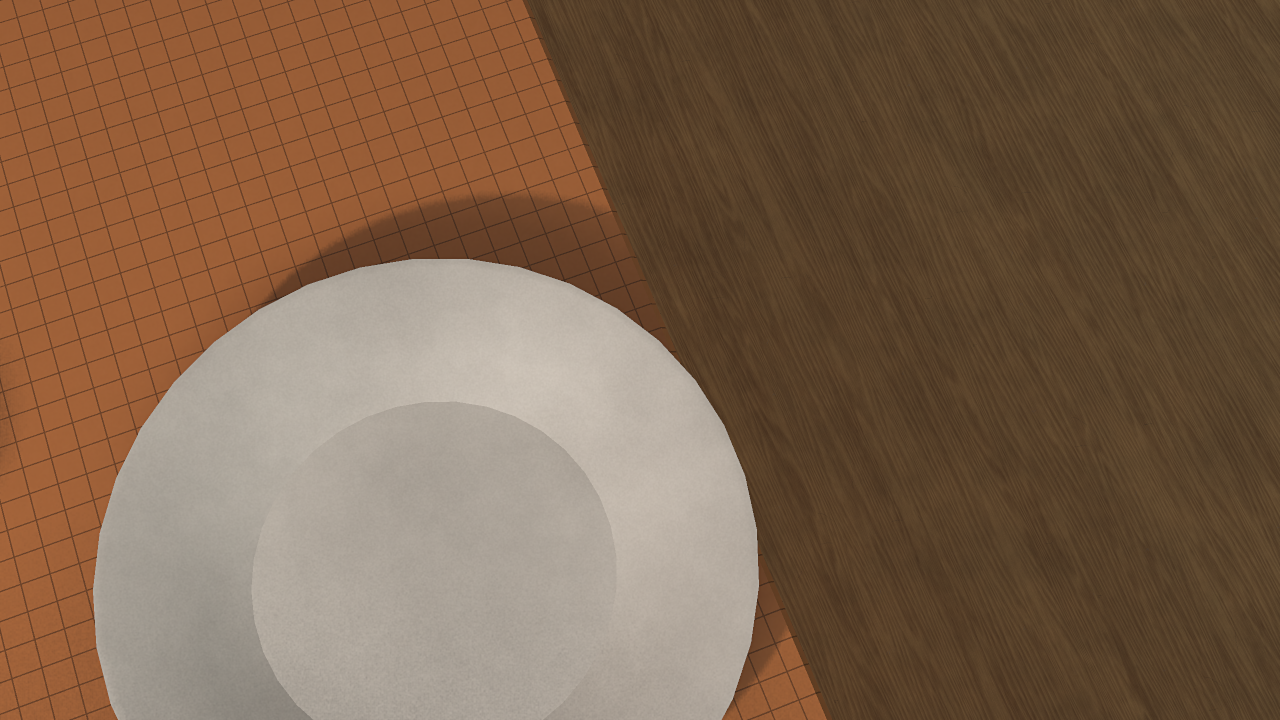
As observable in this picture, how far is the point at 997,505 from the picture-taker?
1.145m

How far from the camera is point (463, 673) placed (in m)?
0.473

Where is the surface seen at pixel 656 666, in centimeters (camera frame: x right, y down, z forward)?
(0.5, 9.3, 46.7)

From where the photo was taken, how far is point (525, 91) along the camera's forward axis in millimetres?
551

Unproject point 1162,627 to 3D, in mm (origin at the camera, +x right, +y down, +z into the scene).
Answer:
(378, 193, 1115)

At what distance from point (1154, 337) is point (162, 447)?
2.957ft

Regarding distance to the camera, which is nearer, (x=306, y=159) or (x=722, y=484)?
(x=722, y=484)

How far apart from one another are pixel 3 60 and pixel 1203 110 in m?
1.000

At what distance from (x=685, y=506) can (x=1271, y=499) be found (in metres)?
0.811

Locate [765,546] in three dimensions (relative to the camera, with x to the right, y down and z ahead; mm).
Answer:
(92, 137, 1131)

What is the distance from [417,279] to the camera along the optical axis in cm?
50.2

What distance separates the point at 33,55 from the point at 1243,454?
925 mm

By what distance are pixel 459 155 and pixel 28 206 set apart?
0.149 meters

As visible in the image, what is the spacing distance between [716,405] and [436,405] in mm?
678

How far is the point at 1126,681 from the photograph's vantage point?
1.100m

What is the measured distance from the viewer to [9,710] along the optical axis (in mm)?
471

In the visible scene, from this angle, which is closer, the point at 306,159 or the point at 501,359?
the point at 501,359

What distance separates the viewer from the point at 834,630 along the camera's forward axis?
111.0cm

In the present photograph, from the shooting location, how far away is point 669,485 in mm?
486

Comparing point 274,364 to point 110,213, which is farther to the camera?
point 110,213

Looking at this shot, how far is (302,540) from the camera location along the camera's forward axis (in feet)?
1.598
